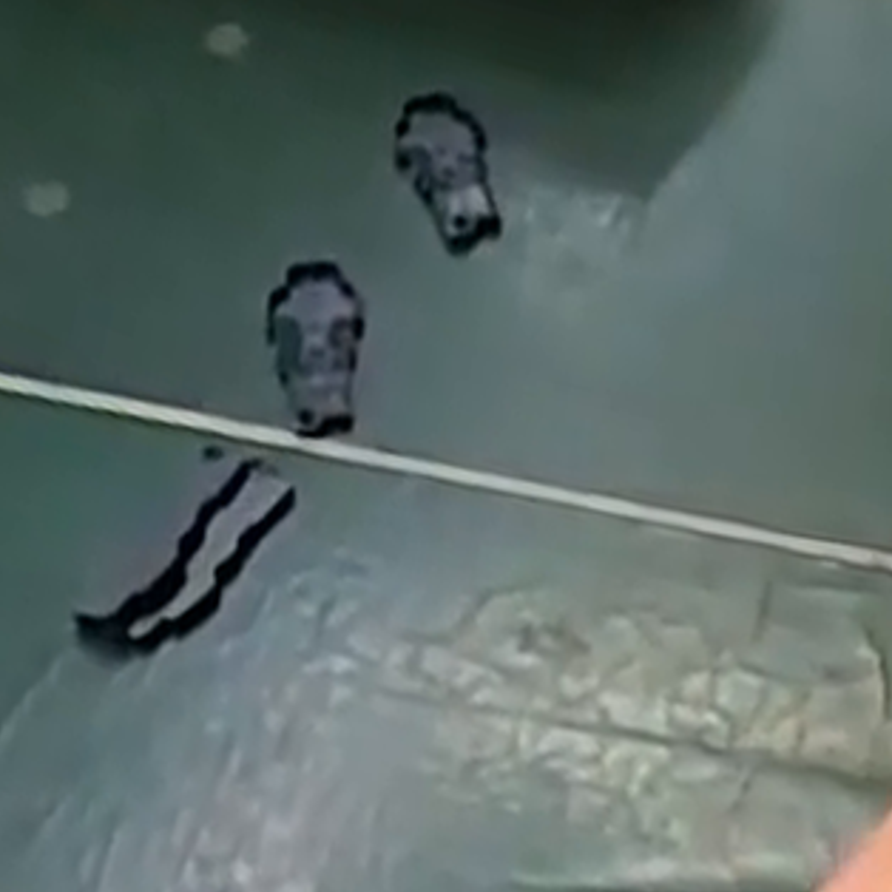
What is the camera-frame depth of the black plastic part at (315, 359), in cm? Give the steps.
Opposite edges: (315, 260), (315, 438)
Real span parallel to the image plane ≈ 3.1 cm
Apparent span = 438 − 260 = 178 px
Focal length ≈ 2180 px
Depth = focal length × real span / apparent span = 2180 × 3.1 / 178 = 38.0 cm
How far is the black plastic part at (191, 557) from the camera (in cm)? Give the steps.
Opposite edges: (107, 658), (288, 483)
Real span parallel to the image plane ≈ 4.0 cm
Apparent span = √((288 − 107)² + (658 − 483)²) = 252 px
Depth = focal length × real span / apparent span = 2180 × 4.0 / 252 = 34.6 cm
